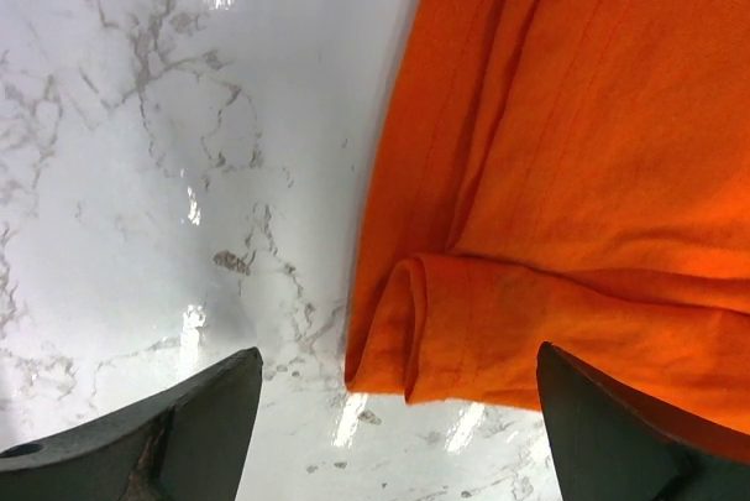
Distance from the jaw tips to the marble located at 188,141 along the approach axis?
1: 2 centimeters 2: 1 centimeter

1

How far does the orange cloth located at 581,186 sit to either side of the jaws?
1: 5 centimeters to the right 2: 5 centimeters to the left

1

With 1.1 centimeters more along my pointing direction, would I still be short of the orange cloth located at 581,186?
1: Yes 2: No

1

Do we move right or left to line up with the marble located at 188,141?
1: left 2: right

1

